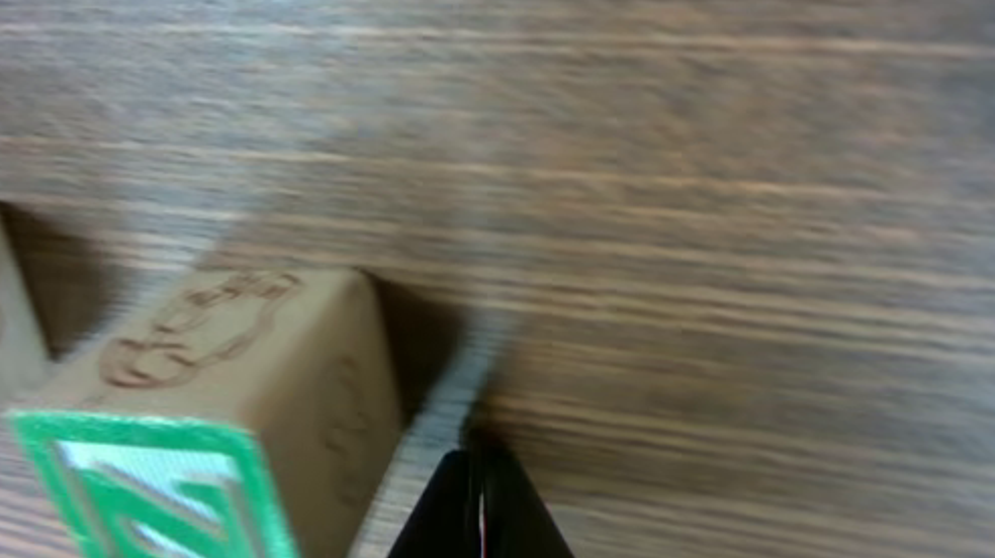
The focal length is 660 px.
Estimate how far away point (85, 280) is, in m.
0.097
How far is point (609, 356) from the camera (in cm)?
8.3
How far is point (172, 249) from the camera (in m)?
0.091
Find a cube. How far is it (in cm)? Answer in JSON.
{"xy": [211, 433], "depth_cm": 6.2}
